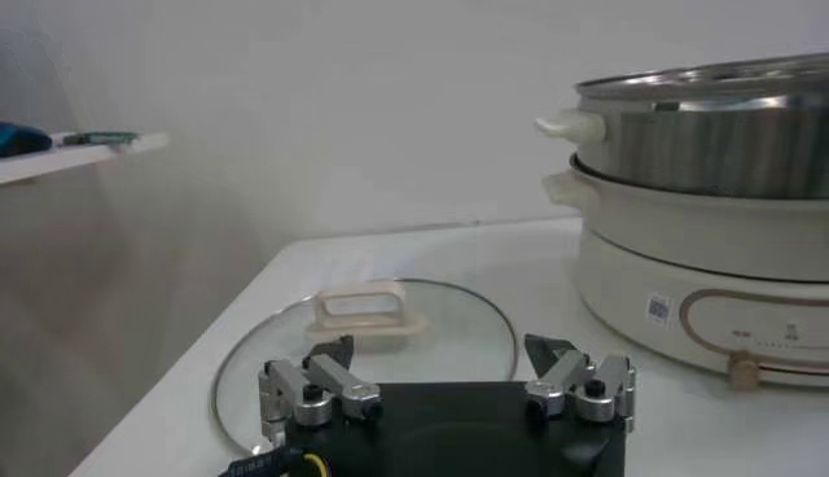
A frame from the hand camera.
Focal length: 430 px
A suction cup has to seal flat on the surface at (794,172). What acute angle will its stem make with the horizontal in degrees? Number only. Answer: 4
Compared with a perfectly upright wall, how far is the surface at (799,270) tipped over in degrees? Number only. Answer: 1
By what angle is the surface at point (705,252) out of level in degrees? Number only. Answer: 89
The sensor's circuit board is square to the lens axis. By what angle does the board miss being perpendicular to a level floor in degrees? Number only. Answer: 21
